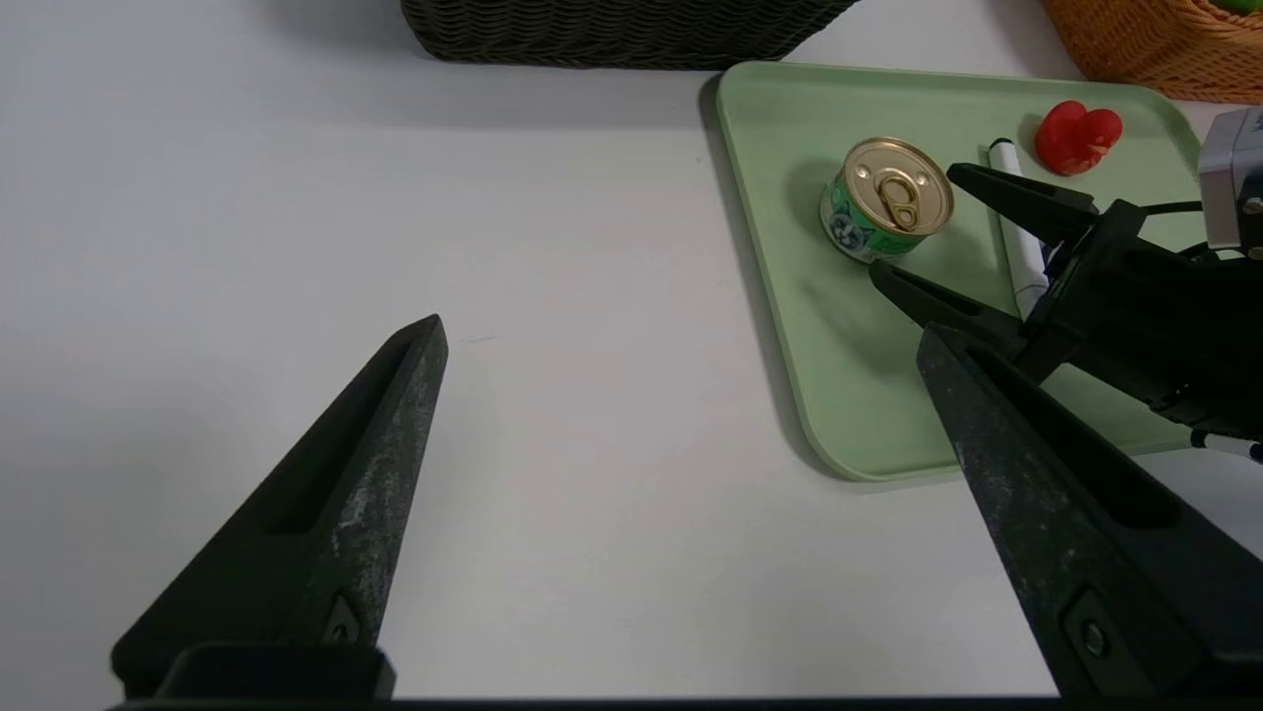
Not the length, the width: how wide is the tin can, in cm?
7.4 cm
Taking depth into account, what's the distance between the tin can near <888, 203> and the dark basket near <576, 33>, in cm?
19.4 cm
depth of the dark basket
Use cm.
35.1 cm
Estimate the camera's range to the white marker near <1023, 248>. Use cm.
38.2 cm
